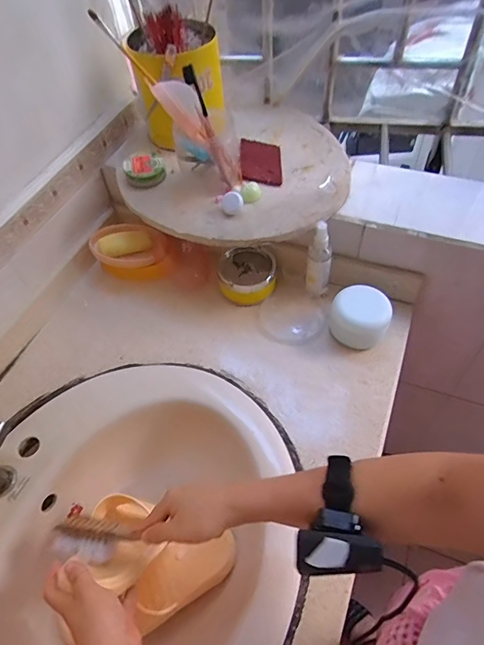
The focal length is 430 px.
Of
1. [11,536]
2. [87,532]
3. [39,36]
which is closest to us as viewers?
[87,532]

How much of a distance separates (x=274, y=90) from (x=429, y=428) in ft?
2.654

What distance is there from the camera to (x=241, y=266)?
74.4cm

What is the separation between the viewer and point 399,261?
685 millimetres

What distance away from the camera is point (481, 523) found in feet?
1.088

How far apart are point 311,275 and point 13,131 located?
499mm

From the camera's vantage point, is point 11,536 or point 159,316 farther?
point 159,316

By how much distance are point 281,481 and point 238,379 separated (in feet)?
0.870

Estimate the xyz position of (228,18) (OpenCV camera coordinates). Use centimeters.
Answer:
(-2.4, -56.7, 80.8)

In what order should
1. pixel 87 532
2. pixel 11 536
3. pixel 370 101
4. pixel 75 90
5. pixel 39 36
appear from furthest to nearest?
pixel 370 101
pixel 75 90
pixel 39 36
pixel 11 536
pixel 87 532

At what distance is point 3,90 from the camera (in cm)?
61.2

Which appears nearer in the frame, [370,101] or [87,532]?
[87,532]

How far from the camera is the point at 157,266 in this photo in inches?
29.69

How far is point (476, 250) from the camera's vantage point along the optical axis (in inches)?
24.44

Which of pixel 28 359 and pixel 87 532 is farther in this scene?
pixel 28 359

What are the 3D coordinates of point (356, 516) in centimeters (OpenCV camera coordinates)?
(9.8, 16.5, 36.1)

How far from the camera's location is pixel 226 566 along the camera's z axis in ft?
1.771

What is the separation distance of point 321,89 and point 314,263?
0.409 metres

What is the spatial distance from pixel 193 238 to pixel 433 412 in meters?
0.671

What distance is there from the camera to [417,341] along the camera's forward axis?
83.6 cm

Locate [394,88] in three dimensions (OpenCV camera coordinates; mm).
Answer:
(301, -460, 842)

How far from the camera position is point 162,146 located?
79.1cm

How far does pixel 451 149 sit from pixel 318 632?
36.24 inches
